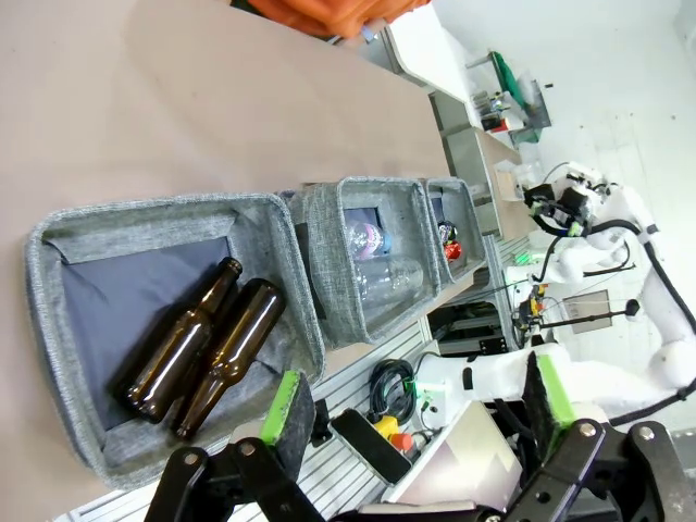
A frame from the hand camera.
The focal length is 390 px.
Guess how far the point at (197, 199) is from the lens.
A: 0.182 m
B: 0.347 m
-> B
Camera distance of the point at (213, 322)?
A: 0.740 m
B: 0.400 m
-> B
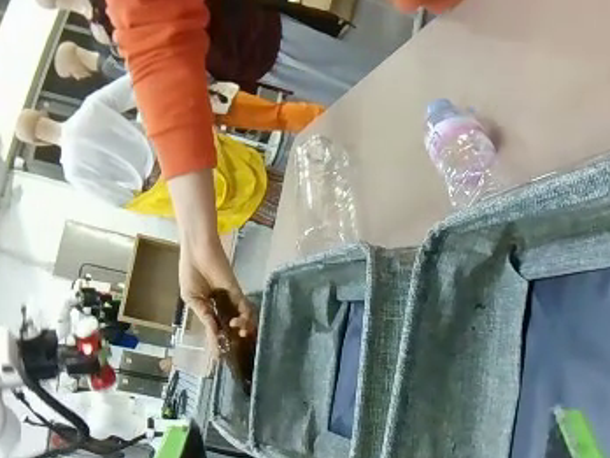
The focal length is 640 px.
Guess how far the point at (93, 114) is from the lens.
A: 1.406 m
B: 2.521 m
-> B
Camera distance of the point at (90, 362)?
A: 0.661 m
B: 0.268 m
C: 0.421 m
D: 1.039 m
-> D
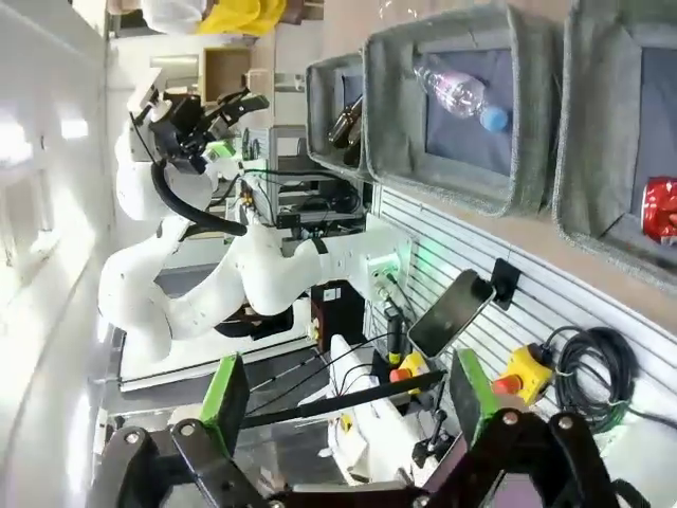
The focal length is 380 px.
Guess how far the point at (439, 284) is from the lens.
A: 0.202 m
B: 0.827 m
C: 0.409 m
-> B
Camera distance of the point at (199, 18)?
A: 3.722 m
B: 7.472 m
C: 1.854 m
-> C
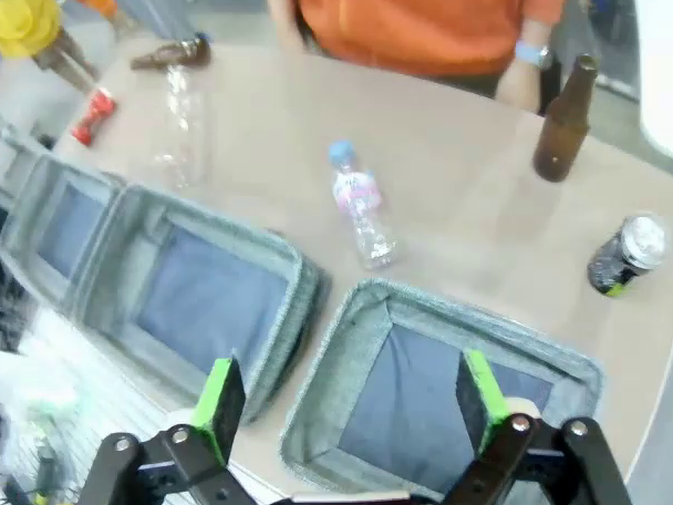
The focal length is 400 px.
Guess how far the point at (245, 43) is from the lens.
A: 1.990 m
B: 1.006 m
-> A
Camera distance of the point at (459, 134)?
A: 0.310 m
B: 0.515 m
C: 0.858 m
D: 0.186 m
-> B
